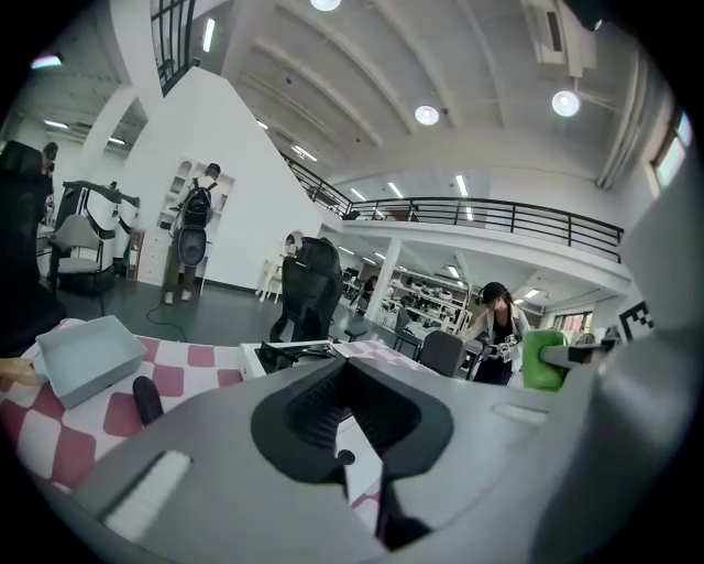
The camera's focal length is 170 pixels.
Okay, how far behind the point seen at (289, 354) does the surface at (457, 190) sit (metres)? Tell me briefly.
Around 4.68 m, I think.

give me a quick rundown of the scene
Wide fisheye view from a gripper over a table with a checkered covering and a light grey-blue tray on the left. Behind it is a big white workshop or office space with chairs, shelves and a railed upper level. A few people are around, including one near the shelves and one in a dark top on the right.

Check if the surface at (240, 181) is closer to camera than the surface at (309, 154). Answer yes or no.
yes

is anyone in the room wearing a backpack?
Yes, the person standing by the white shelves on the left has a black backpack on.

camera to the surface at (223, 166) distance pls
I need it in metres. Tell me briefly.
Depth: 2.02 m.

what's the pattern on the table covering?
It's a red and white checkered pattern.

